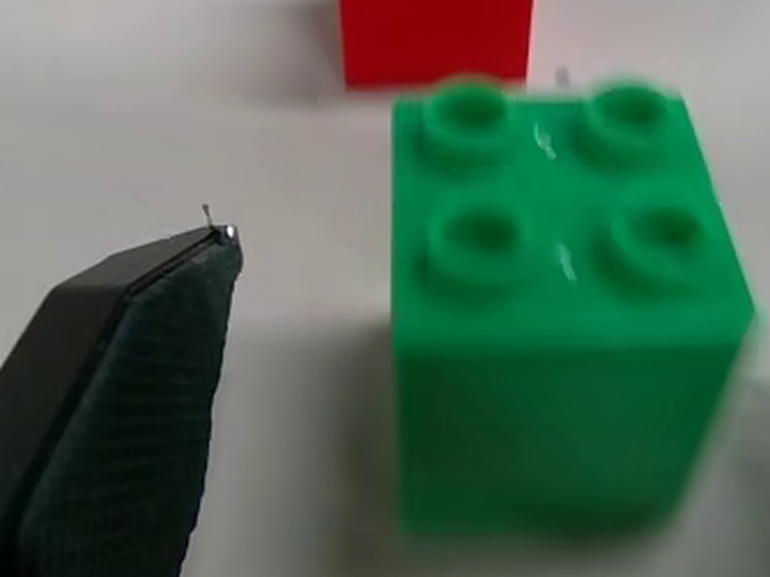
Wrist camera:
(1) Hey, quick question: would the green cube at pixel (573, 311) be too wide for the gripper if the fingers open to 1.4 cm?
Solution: Yep.
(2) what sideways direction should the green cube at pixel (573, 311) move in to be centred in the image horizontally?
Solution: left
